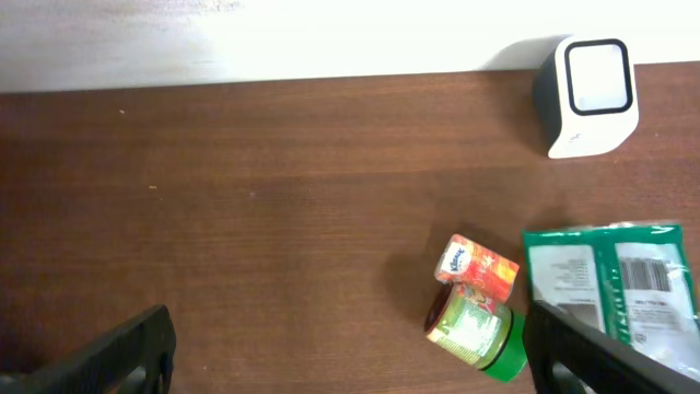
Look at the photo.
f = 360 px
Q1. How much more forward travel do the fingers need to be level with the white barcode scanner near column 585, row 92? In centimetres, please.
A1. 34.1 cm or so.

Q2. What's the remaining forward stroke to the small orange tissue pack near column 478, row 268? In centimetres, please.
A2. I'd say 20.9 cm.

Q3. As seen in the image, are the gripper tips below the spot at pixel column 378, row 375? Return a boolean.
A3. False.

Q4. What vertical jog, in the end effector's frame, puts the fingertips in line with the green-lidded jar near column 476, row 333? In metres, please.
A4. Shift 0.181 m down.

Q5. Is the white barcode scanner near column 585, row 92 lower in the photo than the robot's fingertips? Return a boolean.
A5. False.

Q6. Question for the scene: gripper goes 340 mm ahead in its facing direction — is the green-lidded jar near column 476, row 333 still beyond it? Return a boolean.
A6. false

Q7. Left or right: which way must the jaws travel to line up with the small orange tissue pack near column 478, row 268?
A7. The small orange tissue pack near column 478, row 268? right.

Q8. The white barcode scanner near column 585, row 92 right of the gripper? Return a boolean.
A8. true

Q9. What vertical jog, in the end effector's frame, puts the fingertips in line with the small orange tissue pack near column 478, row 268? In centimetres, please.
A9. Move 14.2 cm down.

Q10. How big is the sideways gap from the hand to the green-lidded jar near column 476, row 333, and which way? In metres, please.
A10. 0.115 m to the right, more or less.

